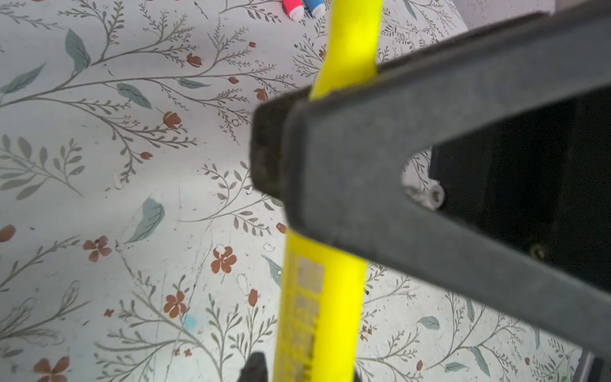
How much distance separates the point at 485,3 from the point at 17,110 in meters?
0.67

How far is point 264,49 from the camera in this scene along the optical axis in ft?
0.92

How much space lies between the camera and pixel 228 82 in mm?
249

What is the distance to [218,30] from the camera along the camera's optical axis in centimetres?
26.1

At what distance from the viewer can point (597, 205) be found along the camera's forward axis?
65 mm

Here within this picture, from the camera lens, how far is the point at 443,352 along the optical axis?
0.28m

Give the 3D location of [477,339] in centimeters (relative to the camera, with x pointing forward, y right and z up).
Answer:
(30.4, 16.0, -12.9)

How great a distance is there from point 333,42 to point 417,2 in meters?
0.50

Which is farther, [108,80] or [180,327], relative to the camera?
[108,80]

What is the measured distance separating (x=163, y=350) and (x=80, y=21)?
19.7 centimetres

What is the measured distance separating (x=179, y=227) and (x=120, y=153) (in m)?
0.05

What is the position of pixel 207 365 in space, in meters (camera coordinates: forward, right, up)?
(0.180, -0.055, -0.090)

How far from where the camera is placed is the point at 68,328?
0.15 metres

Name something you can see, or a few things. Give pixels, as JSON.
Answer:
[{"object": "slim yellow plastic highlighter pen", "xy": [326, 297]}]

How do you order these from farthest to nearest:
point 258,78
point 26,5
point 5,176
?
point 258,78 → point 26,5 → point 5,176

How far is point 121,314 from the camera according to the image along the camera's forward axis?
16.7 cm

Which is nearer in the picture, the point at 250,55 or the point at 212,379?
the point at 212,379

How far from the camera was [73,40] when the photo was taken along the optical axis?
0.20 m
